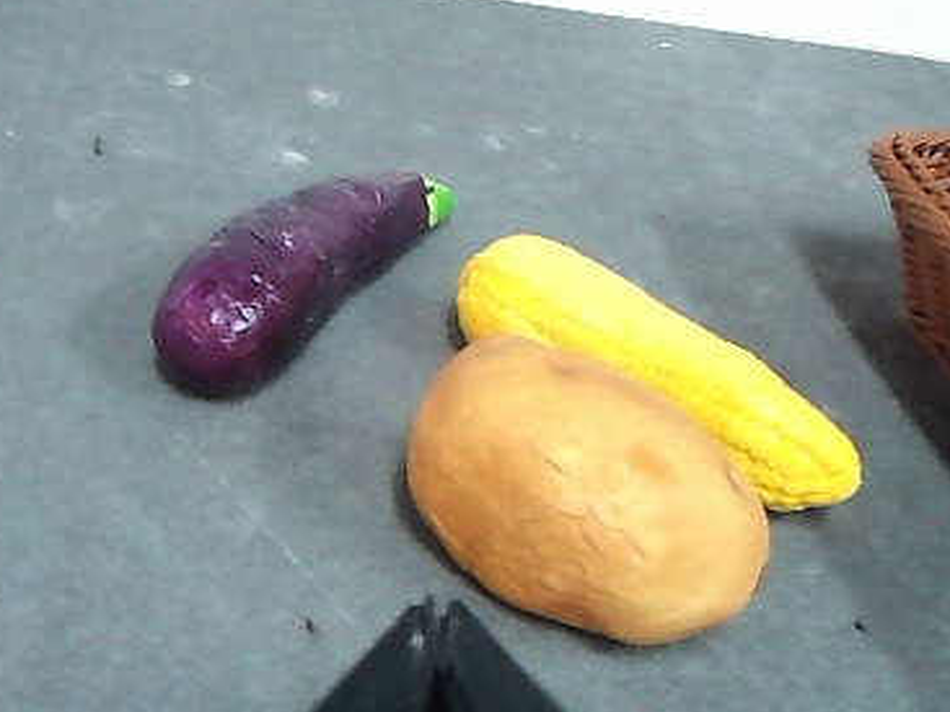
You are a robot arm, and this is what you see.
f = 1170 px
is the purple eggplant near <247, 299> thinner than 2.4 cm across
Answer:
No.
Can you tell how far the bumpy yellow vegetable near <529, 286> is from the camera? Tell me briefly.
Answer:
35.6 cm or so.
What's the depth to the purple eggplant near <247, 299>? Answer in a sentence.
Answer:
It's roughly 32.9 cm from the lens.
